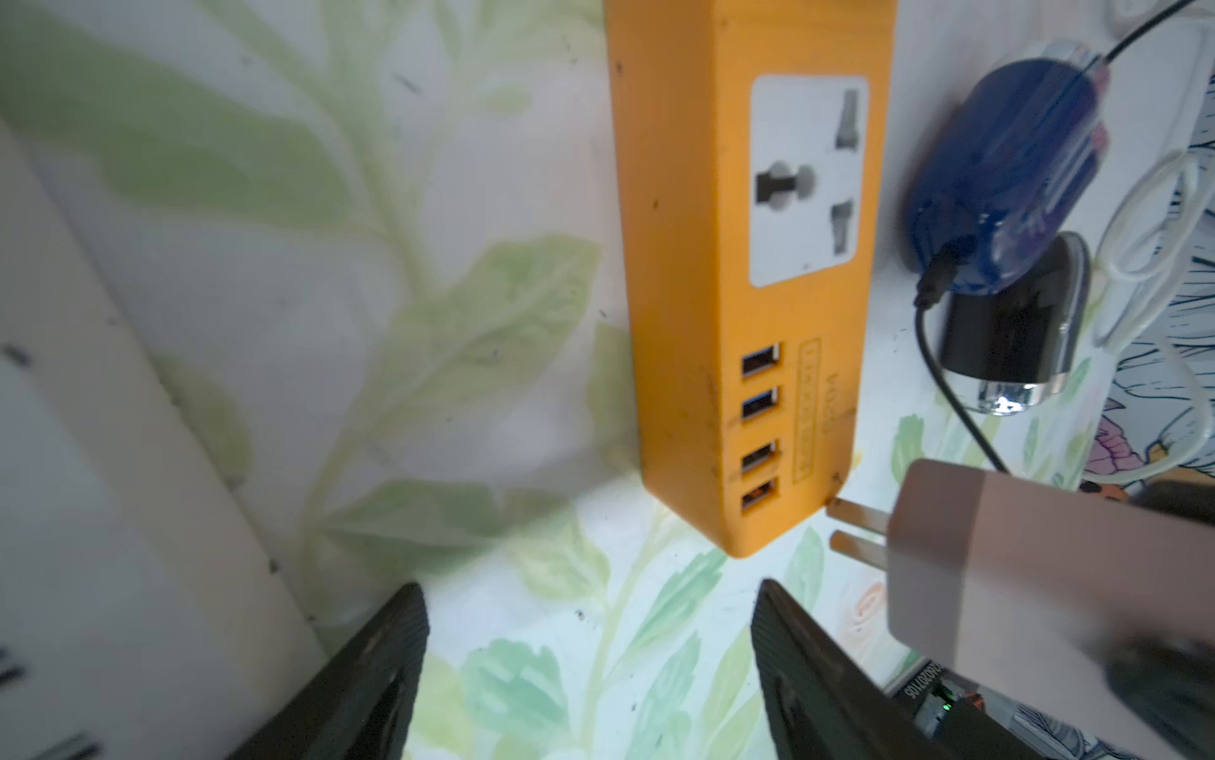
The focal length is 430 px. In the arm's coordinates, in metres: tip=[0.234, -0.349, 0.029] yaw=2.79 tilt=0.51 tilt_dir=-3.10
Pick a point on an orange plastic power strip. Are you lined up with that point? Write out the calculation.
Orange plastic power strip: at (748, 85)
Going straight down, the gripper lands at: (558, 550)
Offset right in the image ≈ 0.026 m
Offset up in the image ≈ 0.098 m
Image right, in the arm's axes = (cos(yaw), sin(yaw)) = (cos(2.79), sin(2.79)) = (-0.939, 0.344)
Image up, in the arm's axes = (-sin(yaw), cos(yaw)) = (-0.344, -0.939)
Move = offset right × image right + offset up × image up = 0.026 × (-0.939, 0.344) + 0.098 × (-0.344, -0.939) = (-0.058, -0.083) m
Target = tip + move = (0.234, -0.349) + (-0.058, -0.083) = (0.176, -0.432) m
Length of the move = √((-0.058)² + (-0.083)²) = 0.101 m
Lined up (within 0.02 m)? 0.101 ≥ 0.02, so no
